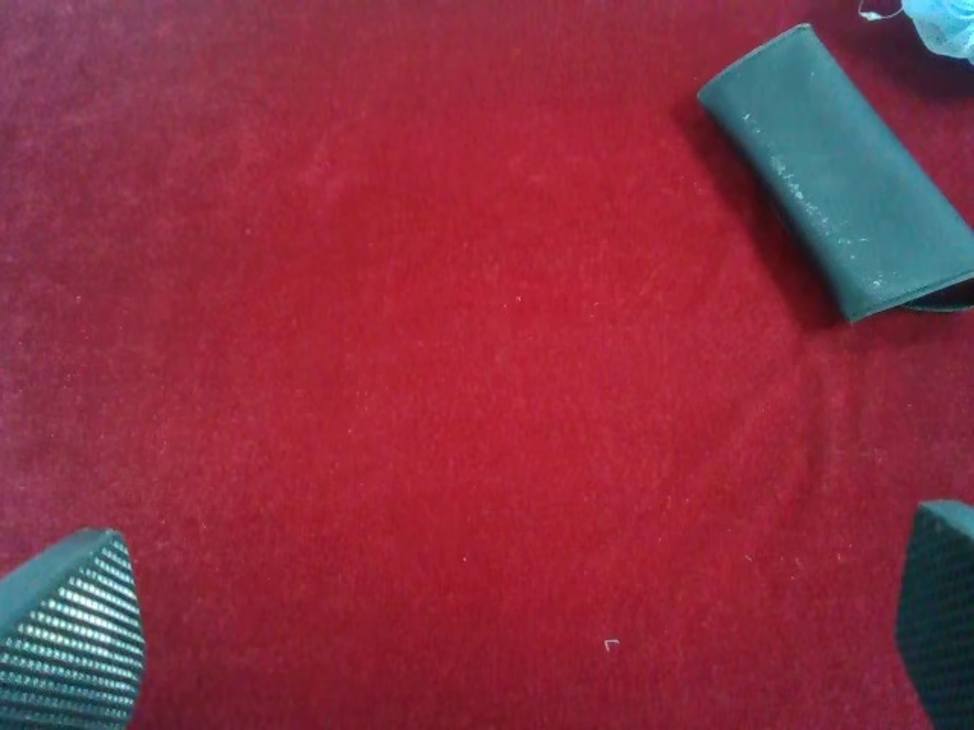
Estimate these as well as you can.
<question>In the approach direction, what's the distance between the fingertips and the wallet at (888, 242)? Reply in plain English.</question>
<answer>The wallet at (888, 242) is 30.6 cm ahead.</answer>
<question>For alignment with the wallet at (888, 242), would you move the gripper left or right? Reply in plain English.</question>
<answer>Hmm, right.</answer>
